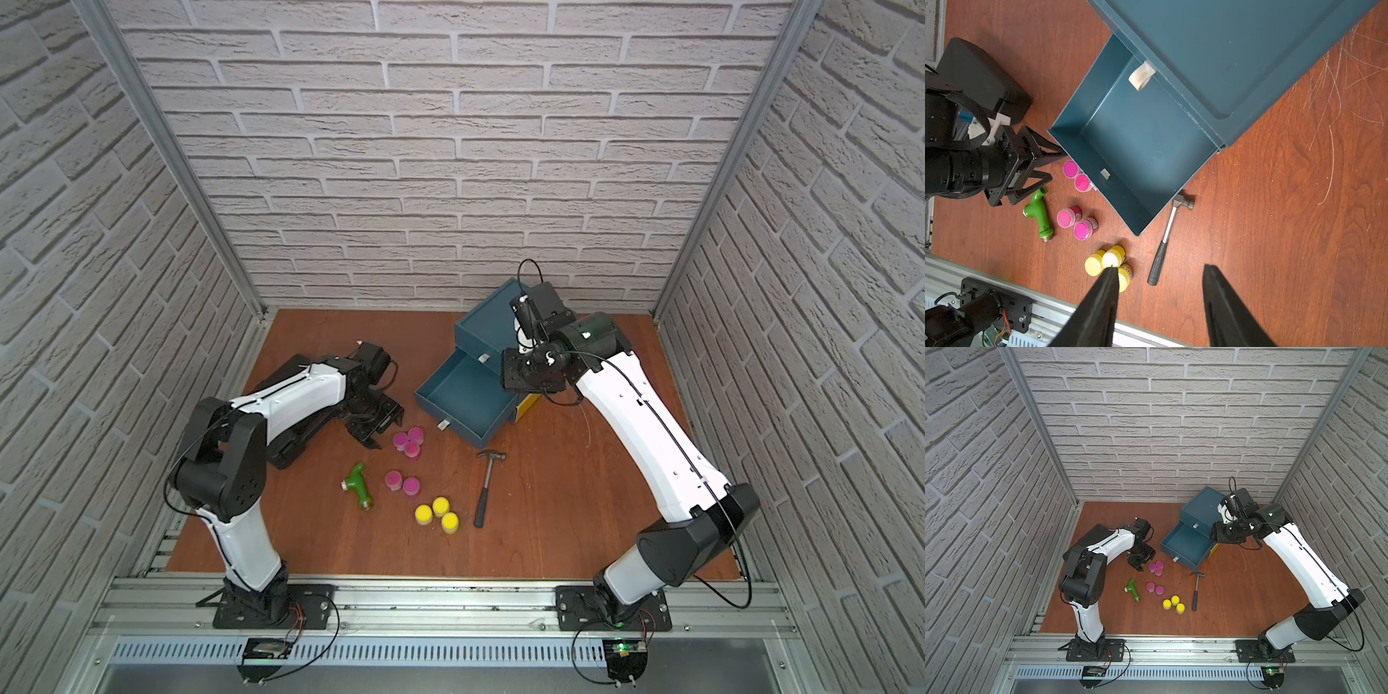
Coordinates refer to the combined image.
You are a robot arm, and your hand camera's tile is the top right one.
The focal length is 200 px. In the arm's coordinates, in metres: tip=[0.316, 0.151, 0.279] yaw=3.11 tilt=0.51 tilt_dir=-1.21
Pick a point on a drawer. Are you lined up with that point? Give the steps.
Drawer: at (1134, 137)
Going straight down, the gripper lands at: (1194, 196)
Error right in the image ≈ -0.100 m
Error up in the image ≈ 0.094 m
Image right, in the arm's axes = (cos(yaw), sin(yaw)) = (cos(3.11), sin(3.11)) = (-1.000, 0.032)
Image up, in the arm's axes = (-sin(yaw), cos(yaw)) = (-0.032, -1.000)
Move = error right * image right + error up * image up = -0.100 * (-1.000, 0.032) + 0.094 * (-0.032, -1.000) = (0.097, -0.097) m
Target = tip + move = (0.316, 0.151) + (0.097, -0.097) = (0.413, 0.054) m
Length of the move = sqrt(0.097^2 + (-0.097)^2) = 0.137 m
Lined up (within 0.02 m)? 0.137 >= 0.02, so no
